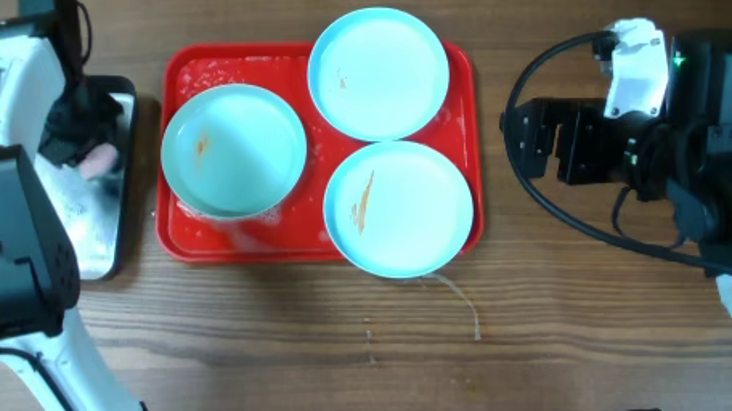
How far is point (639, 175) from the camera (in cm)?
55.8
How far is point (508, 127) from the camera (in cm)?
65.4
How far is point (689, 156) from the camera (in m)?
0.515
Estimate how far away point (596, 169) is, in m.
0.599
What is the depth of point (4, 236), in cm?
49.6
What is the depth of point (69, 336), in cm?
56.4
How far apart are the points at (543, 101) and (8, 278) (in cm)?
41.9
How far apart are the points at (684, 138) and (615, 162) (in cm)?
5.9
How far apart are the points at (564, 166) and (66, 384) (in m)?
0.437
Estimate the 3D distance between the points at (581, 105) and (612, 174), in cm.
6.1
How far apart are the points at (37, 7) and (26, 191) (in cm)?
32.0
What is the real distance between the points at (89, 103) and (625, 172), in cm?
53.8
